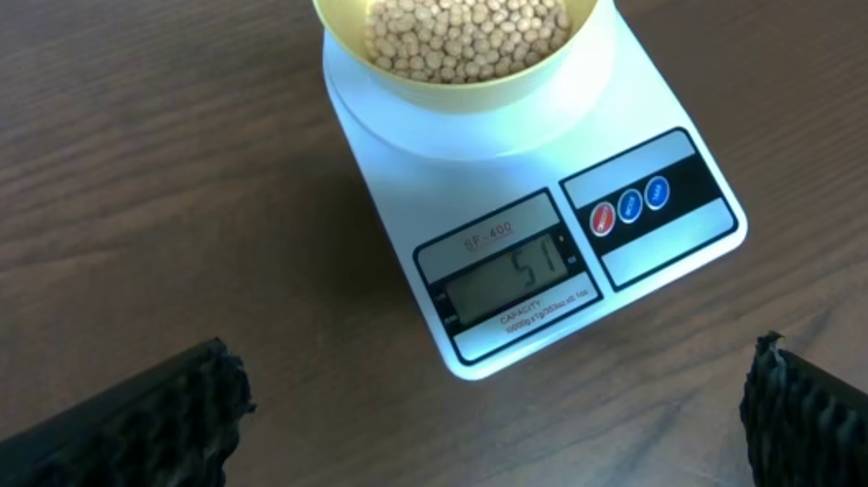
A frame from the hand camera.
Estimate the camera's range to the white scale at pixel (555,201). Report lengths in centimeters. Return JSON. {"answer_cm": 24.2}
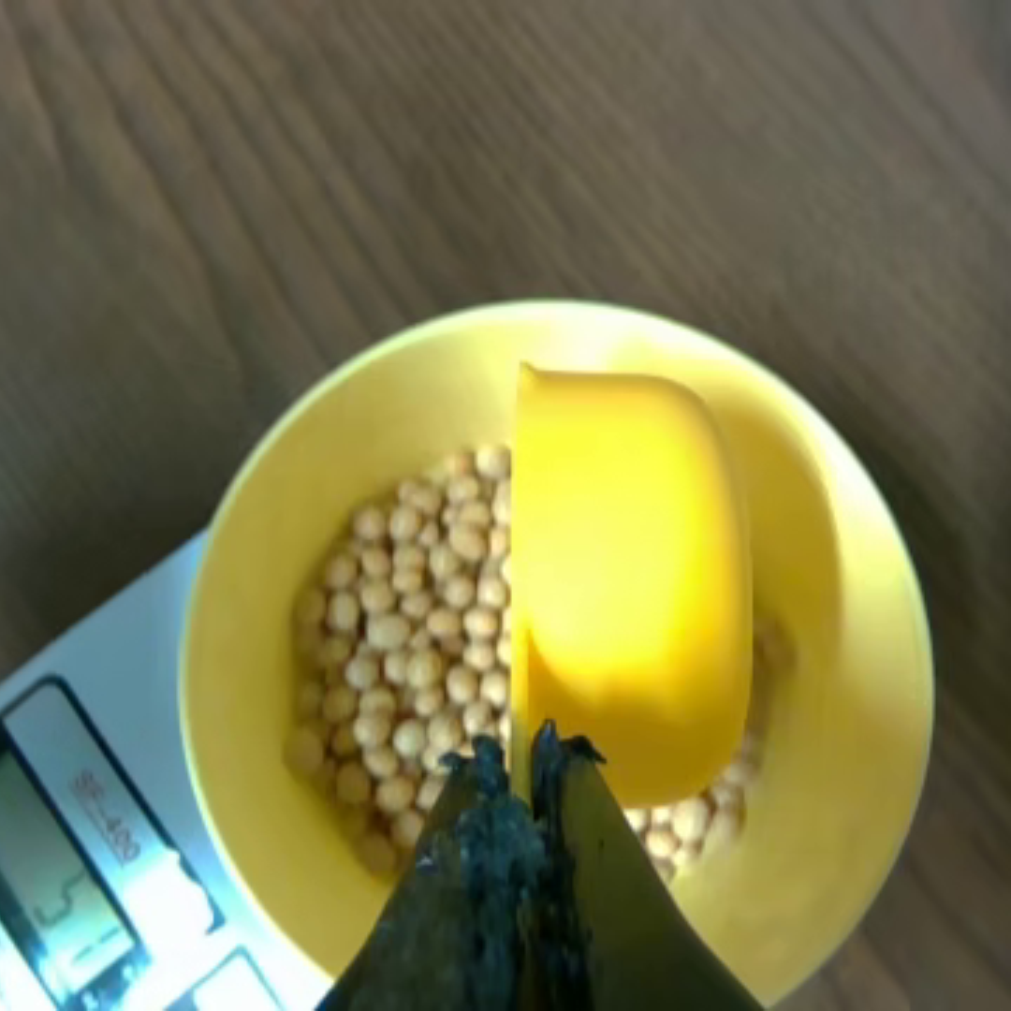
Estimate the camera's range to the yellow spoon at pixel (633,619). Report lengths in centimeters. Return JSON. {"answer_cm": 10.1}
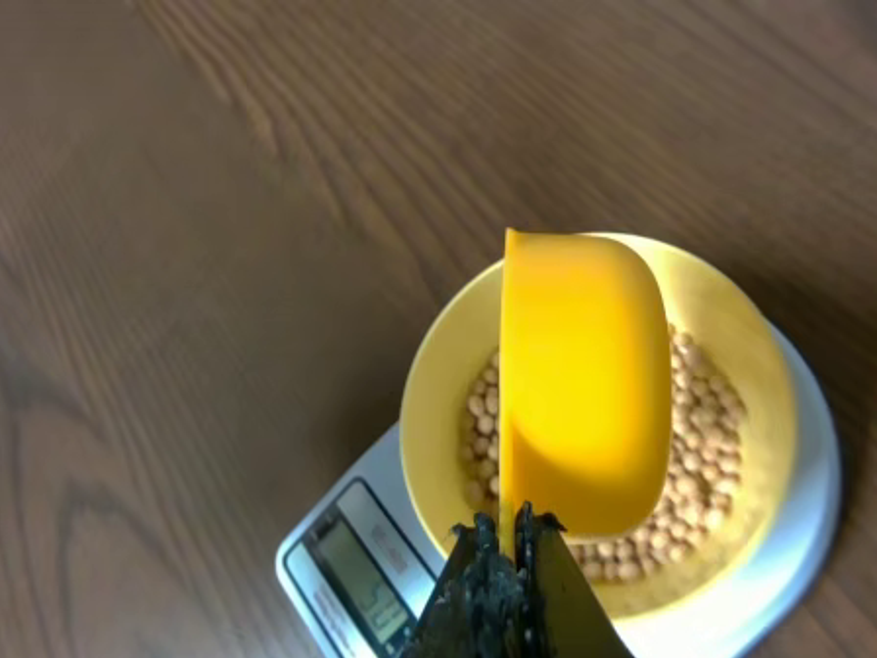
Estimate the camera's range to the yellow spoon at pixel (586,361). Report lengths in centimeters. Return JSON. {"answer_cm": 10.3}
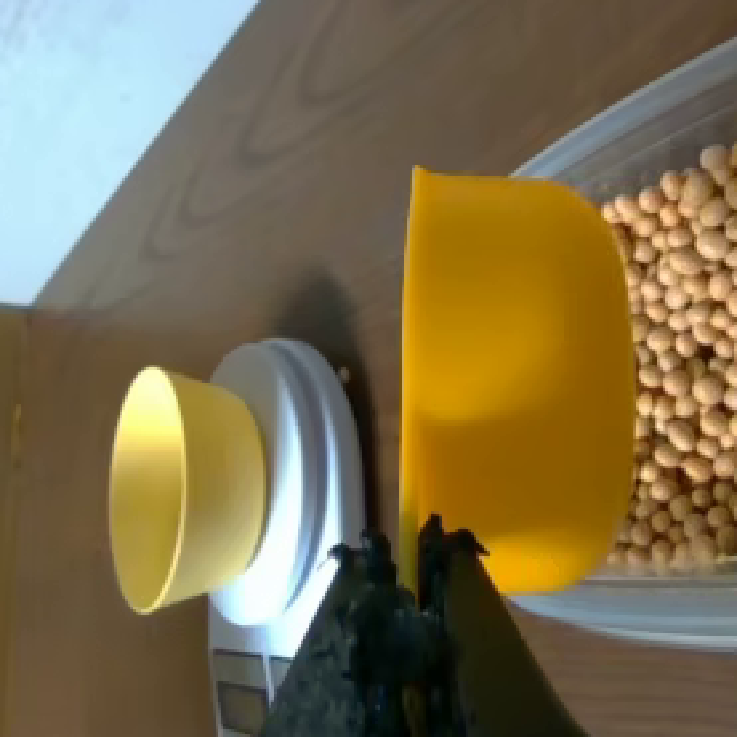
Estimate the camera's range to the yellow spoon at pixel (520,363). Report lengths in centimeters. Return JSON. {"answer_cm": 11.3}
